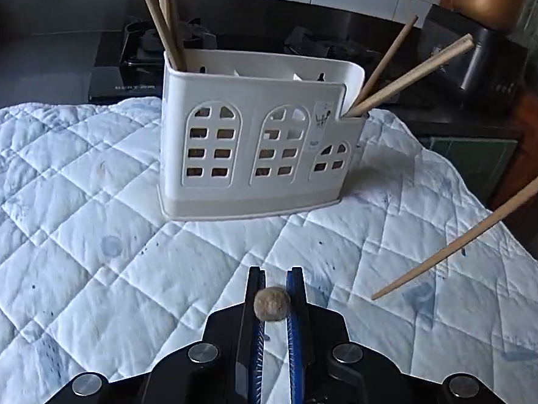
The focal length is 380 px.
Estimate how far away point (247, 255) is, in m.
0.33
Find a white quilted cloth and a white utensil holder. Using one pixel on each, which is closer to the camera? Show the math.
White quilted cloth: at (36, 263), depth ≈ 26.1 cm
White utensil holder: at (254, 137), depth ≈ 31.4 cm
Comparison: 26.1 < 31.4
Closer: white quilted cloth
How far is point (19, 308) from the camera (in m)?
0.22
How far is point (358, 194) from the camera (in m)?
0.44
